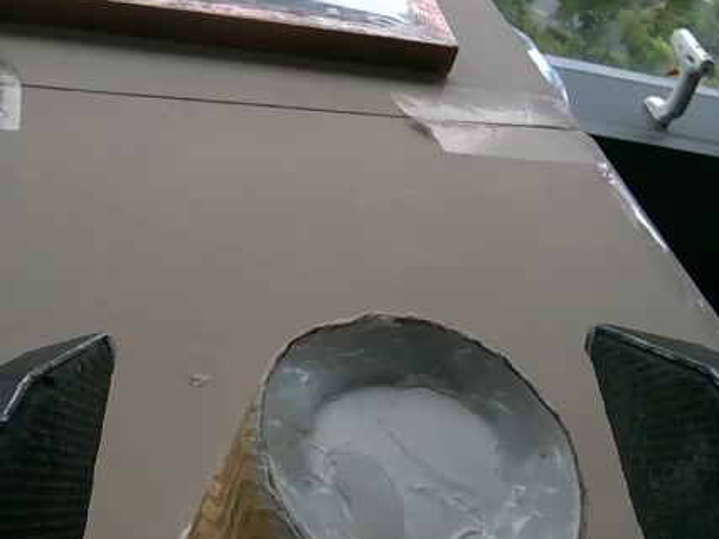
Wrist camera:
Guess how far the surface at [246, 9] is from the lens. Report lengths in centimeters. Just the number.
32.5
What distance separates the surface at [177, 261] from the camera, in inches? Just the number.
8.6
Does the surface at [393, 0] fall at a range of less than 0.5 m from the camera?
Yes
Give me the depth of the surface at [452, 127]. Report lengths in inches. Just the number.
12.7
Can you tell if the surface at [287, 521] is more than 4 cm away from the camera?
Yes
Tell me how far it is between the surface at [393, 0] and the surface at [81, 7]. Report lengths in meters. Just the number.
0.167
